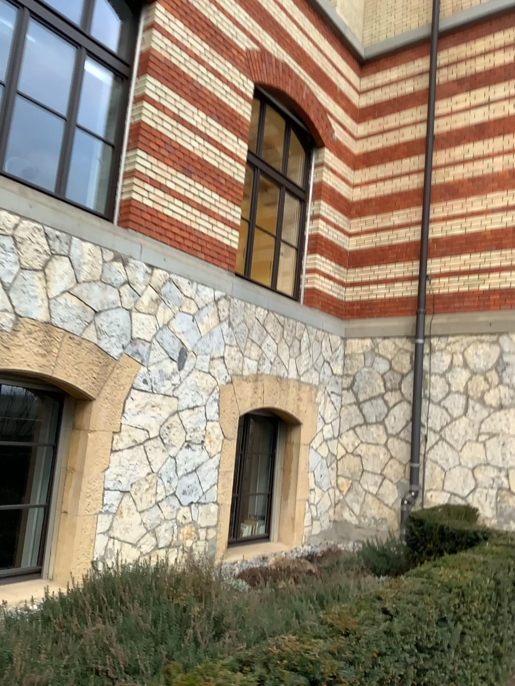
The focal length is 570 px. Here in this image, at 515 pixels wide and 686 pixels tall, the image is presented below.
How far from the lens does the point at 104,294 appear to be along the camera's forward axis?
492cm

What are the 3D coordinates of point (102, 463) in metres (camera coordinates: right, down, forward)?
(-1.32, 1.10, 4.86)

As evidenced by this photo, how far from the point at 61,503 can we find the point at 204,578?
190 cm

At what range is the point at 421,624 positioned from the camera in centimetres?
228

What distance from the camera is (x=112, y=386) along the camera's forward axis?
490 cm

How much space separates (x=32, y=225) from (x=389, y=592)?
11.6 ft

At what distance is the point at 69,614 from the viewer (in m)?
3.06

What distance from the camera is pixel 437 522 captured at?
475 centimetres

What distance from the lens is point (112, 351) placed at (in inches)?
196

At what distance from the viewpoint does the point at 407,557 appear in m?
4.78

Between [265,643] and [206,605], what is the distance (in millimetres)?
1423

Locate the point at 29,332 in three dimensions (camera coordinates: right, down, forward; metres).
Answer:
(-1.73, -0.02, 4.32)

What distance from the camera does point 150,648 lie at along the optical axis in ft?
8.73

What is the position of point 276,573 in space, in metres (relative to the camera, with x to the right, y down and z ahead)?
(0.16, 1.86, 4.45)

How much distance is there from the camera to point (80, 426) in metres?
4.90

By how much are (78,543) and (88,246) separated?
249 cm
